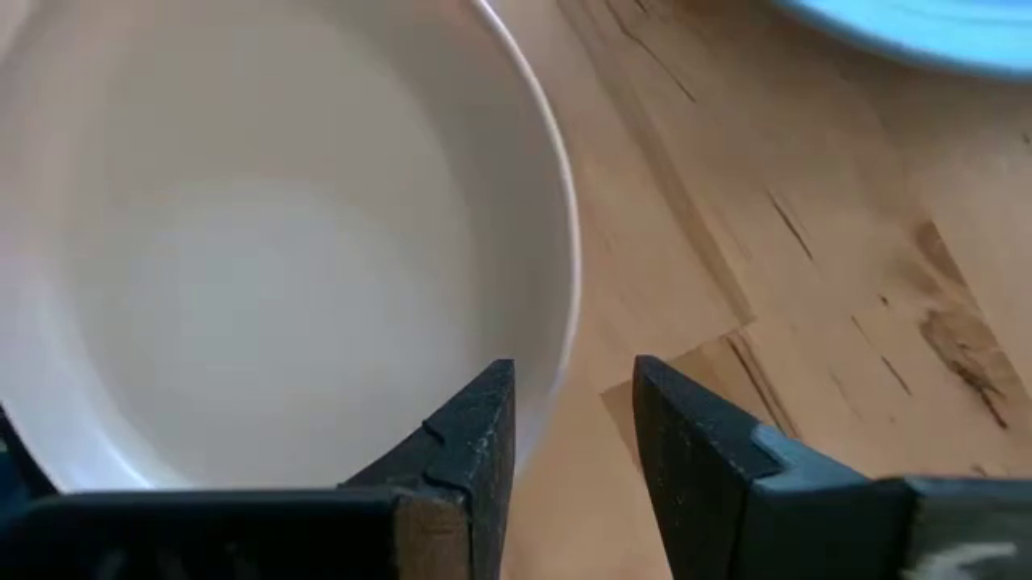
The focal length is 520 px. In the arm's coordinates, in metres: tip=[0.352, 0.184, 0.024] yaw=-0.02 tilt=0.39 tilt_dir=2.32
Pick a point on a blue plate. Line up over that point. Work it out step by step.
Blue plate: at (961, 34)
Going straight down, the gripper lands at: (598, 350)
Gap right in the picture ≈ 0.069 m
Gap up in the picture ≈ 0.066 m
Picture right, in the arm's axes = (cos(yaw), sin(yaw)) = (cos(-0.02), sin(-0.02)) = (1.000, -0.020)
Picture up, in the arm's axes = (-sin(yaw), cos(yaw)) = (0.020, 1.000)
Move = gap right * picture right + gap up * picture up = 0.069 * (1.000, -0.020) + 0.066 * (0.020, 1.000) = (0.070, 0.065) m
New position = tip + move = (0.352, 0.184) + (0.070, 0.065) = (0.422, 0.249) m
Distance to move = sqrt(0.070^2 + 0.065^2) = 0.096 m
Lined up before the move (within 0.02 m)? 0.096 >= 0.02, so no
